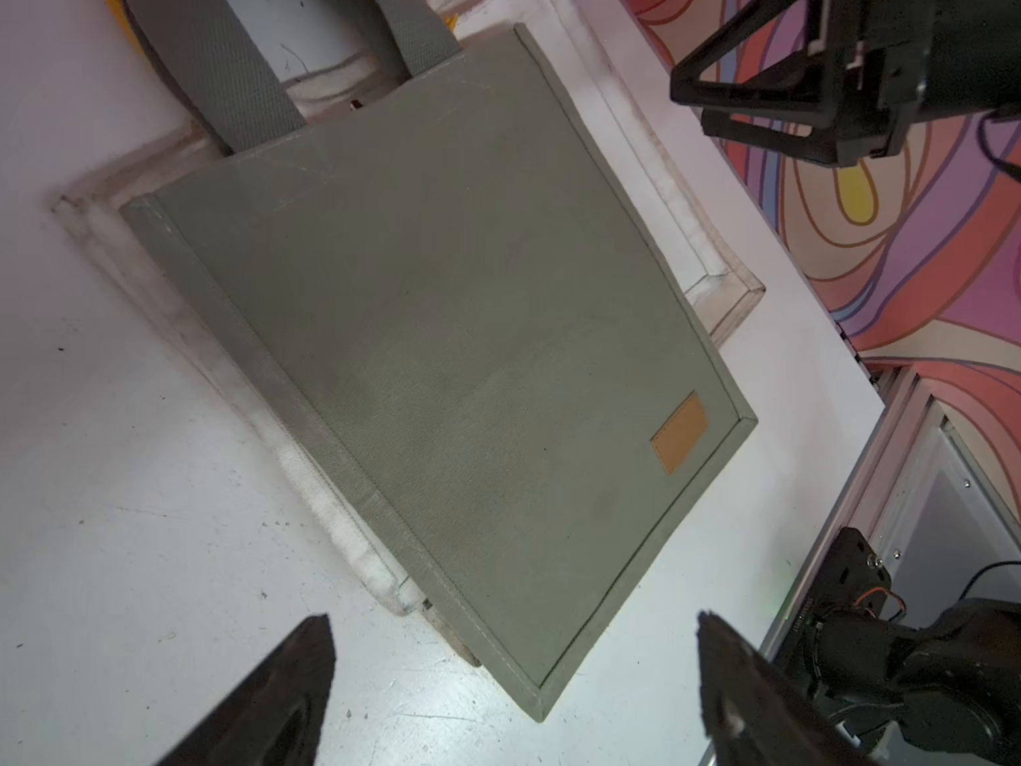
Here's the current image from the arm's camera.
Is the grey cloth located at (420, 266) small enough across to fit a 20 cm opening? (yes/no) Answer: no
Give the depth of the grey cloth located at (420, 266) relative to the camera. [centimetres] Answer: 24.7 cm
